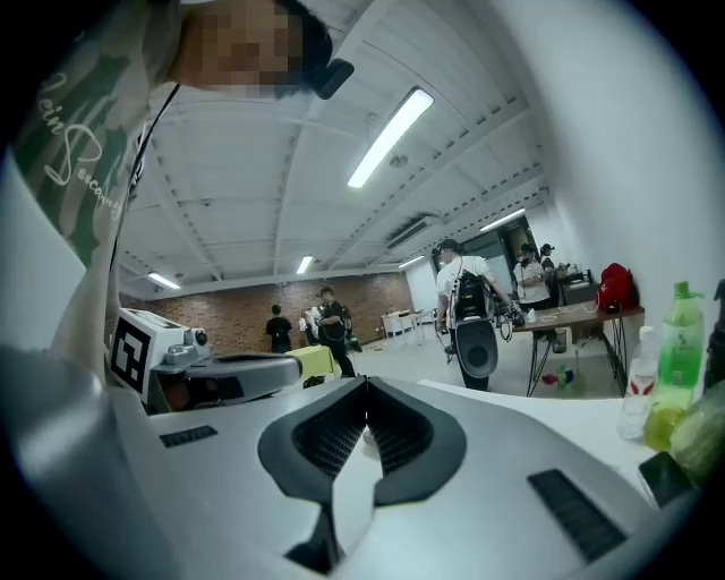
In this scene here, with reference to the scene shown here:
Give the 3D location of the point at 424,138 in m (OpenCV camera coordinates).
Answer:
(0.698, -1.874, 1.585)

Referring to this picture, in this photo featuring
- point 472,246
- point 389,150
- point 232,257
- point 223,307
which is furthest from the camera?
point 472,246

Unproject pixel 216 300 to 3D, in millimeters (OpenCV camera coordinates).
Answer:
(-3873, 172, 3620)

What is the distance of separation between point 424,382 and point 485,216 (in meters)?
4.840

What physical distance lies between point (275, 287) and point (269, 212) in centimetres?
265.1

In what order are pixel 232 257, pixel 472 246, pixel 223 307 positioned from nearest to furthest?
pixel 232 257 → pixel 223 307 → pixel 472 246

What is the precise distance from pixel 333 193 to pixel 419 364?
10.518 feet

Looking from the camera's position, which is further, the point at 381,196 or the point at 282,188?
the point at 381,196

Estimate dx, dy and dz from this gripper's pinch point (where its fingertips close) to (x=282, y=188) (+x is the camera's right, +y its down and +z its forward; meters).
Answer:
(-1.105, -1.459, 1.830)

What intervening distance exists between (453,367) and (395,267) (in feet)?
10.742

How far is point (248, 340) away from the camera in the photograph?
3.825 meters

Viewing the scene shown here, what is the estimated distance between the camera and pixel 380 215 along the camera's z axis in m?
3.053

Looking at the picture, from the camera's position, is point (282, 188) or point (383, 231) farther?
point (383, 231)

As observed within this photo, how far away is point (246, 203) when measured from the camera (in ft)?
6.387

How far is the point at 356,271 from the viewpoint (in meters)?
5.193

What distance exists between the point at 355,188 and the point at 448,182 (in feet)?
5.344

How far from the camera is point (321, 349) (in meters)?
2.276

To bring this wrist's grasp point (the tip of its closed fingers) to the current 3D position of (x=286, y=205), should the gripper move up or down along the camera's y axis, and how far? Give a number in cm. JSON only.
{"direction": "up", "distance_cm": 126.3}

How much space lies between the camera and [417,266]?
4.713 m

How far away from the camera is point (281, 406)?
68 millimetres

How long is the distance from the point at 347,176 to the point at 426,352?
347.5 centimetres

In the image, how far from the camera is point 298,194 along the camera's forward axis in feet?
6.937

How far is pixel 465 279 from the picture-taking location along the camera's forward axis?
137.7 cm

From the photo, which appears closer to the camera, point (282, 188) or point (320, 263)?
point (282, 188)

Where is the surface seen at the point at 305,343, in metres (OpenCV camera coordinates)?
(-1.682, 1.374, 4.485)

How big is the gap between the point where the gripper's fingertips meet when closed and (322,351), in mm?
2373

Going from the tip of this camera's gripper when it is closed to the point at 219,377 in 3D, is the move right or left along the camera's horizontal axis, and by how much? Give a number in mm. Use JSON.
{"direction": "left", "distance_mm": 118}
